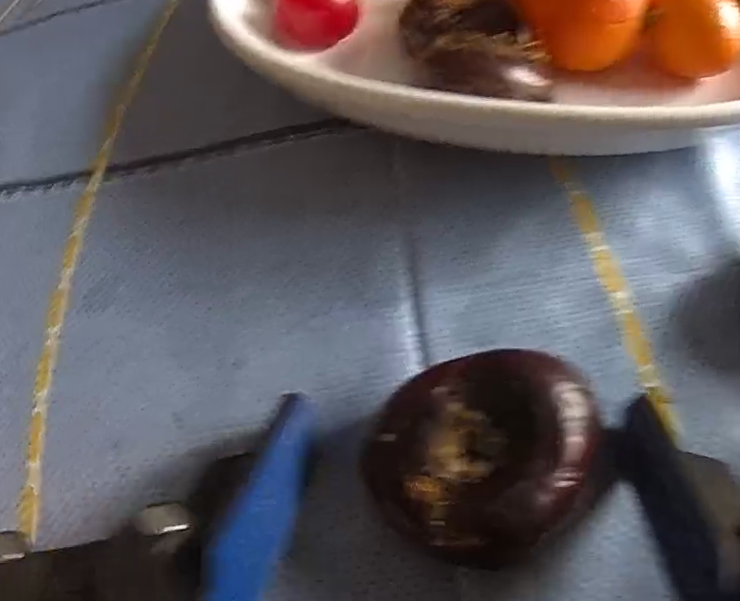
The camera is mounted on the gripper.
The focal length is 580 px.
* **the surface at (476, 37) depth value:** 14.8 cm
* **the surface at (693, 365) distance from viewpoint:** 12.2 cm
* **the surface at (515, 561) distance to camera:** 10.5 cm
